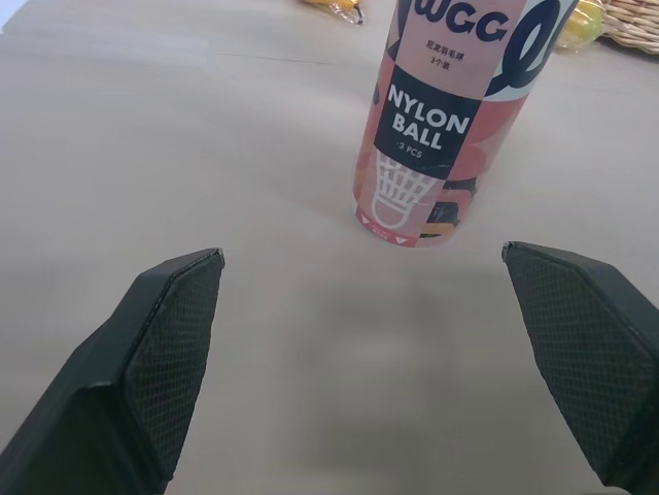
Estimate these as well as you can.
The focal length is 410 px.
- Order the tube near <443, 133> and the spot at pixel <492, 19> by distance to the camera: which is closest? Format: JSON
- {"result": "spot at pixel <492, 19>"}
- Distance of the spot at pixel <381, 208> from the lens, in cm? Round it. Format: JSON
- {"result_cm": 20}
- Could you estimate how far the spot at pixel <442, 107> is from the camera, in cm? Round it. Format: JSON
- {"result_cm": 15}
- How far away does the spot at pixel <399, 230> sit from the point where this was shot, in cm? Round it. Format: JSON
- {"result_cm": 20}
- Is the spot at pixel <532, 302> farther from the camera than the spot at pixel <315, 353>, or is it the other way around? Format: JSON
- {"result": "spot at pixel <315, 353>"}
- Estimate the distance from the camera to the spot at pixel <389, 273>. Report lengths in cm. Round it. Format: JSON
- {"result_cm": 19}
